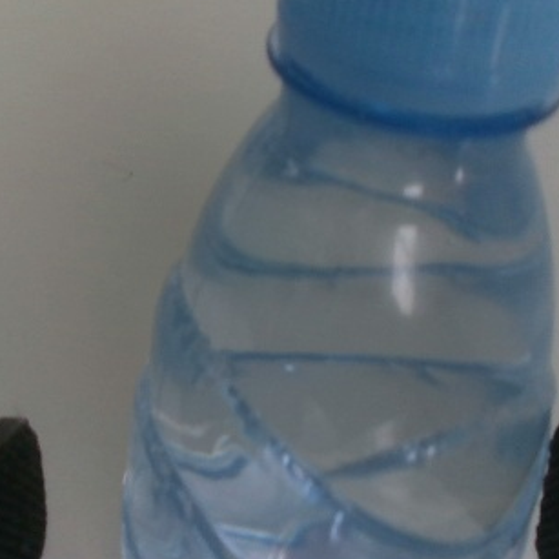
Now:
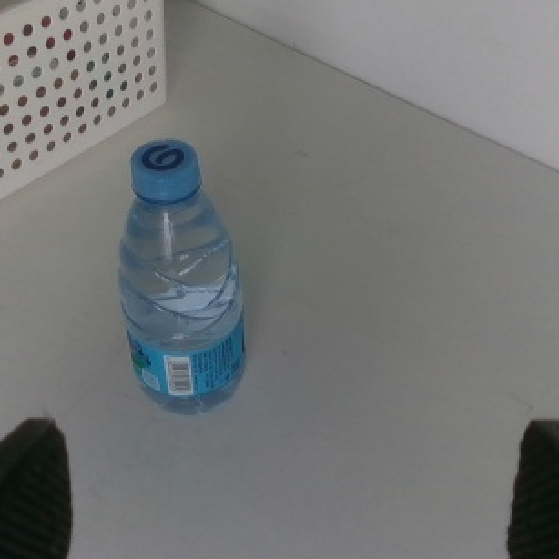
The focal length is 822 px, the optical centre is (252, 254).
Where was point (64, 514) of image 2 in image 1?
on the gripper
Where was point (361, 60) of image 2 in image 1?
out of view
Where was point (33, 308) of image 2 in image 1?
out of view
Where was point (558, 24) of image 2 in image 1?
out of view
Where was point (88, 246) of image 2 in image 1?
out of view
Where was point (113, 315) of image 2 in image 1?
out of view
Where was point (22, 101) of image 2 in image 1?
out of view
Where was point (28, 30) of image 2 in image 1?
out of view
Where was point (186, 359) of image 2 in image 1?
out of view
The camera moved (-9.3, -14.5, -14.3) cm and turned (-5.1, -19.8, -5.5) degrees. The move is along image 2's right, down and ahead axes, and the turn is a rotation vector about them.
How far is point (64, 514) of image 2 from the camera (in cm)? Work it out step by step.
Same point in image 1: it moves with the camera, so can't triangulate
Estimated depth: about 11.5 cm
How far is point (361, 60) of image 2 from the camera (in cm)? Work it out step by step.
Same point in image 1: out of view, so can't triangulate
Estimated depth: about 72.2 cm
